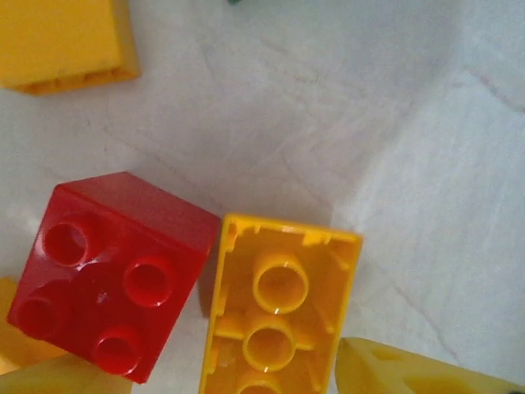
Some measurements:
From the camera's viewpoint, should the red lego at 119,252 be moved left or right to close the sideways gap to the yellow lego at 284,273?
right
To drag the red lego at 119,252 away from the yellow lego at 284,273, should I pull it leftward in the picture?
yes
